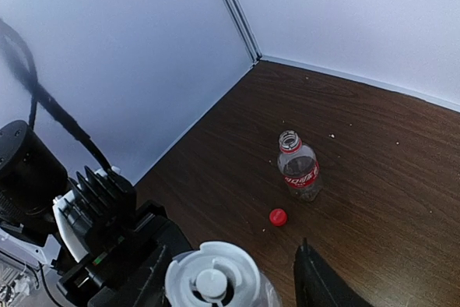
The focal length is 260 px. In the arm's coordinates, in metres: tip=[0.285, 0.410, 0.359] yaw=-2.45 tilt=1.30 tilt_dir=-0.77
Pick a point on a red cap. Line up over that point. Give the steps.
Red cap: pixel (278, 217)
Going straight down, the gripper lands at: (233, 259)
Error right in the picture ≈ -0.052 m, ignoring height (the point only appears right of the landing spot because of the viewpoint)
Error up in the picture ≈ 0.183 m
Picture right, in the arm's axes = (cos(yaw), sin(yaw)) = (cos(-2.45), sin(-2.45)) = (-0.770, -0.638)
Picture up, in the arm's axes = (-sin(yaw), cos(yaw)) = (0.638, -0.770)
Move = error right × picture right + error up × picture up = -0.052 × (-0.770, -0.638) + 0.183 × (0.638, -0.770) = (0.157, -0.108) m
Target = tip + move = (0.285, 0.410) + (0.157, -0.108) = (0.442, 0.302) m
Length of the move = √(0.157² + (-0.108)²) = 0.191 m
Lined up already (within 0.02 m)? 0.191 ≥ 0.02, so no
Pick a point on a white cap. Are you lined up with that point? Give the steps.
White cap: pixel (210, 280)
Going straight down, the gripper lands at: (233, 259)
Error right in the picture ≈ -0.001 m
Error up in the picture ≈ -0.012 m
Picture right, in the arm's axes = (cos(yaw), sin(yaw)) = (cos(-2.45), sin(-2.45)) = (-0.770, -0.638)
Picture up, in the arm's axes = (-sin(yaw), cos(yaw)) = (0.638, -0.770)
Move = error right × picture right + error up × picture up = -0.001 × (-0.770, -0.638) + (-0.012) × (0.638, -0.770) = (-0.007, 0.010) m
Target = tip + move = (0.285, 0.410) + (-0.007, 0.010) = (0.278, 0.420) m
Length of the move = √((-0.007)² + 0.010²) = 0.012 m
Lined up (within 0.02 m)? 0.012 < 0.02, so yes
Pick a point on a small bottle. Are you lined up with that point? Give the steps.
Small bottle: pixel (299, 171)
Going straight down, the gripper lands at: (233, 259)
Error right in the picture ≈ 0.010 m
Error up in the picture ≈ 0.205 m
Picture right, in the arm's axes = (cos(yaw), sin(yaw)) = (cos(-2.45), sin(-2.45)) = (-0.770, -0.638)
Picture up, in the arm's axes = (-sin(yaw), cos(yaw)) = (0.638, -0.770)
Move = error right × picture right + error up × picture up = 0.010 × (-0.770, -0.638) + 0.205 × (0.638, -0.770) = (0.123, -0.164) m
Target = tip + move = (0.285, 0.410) + (0.123, -0.164) = (0.408, 0.246) m
Length of the move = √(0.123² + (-0.164)²) = 0.205 m
Lined up (within 0.02 m)? 0.205 ≥ 0.02, so no
